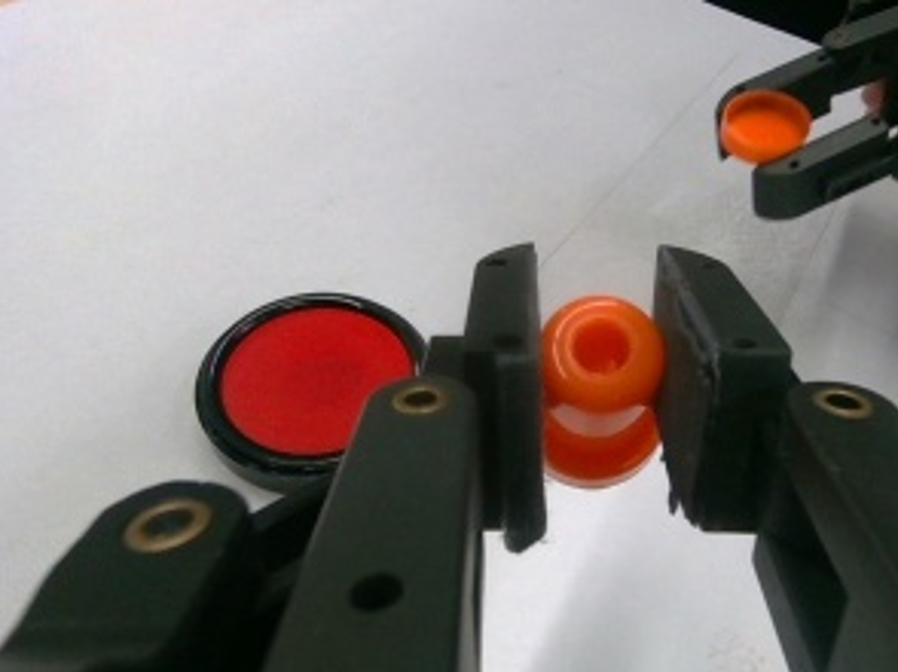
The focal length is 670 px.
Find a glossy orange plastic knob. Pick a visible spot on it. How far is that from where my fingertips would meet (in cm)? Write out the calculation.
Where the fingertips would meet: pixel (579, 338), depth ~ 10.8 cm
Glossy orange plastic knob: pixel (600, 340), depth ~ 10.4 cm
Ahead = object depth - fingertip depth = 10.4 - 10.8 = -0.4 cm
Right of the fingertips ~ 0.3 cm
Down from the fingertips ~ 0.1 cm
Distance = sqrt(ahead**2 + right**2 + down**2) = sqrt((-0.4)**2 + 0.3**2 + 0.1**2) = 0.5 cm
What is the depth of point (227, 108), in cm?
29.3
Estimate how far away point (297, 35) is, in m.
0.340
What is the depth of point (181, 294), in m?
0.224
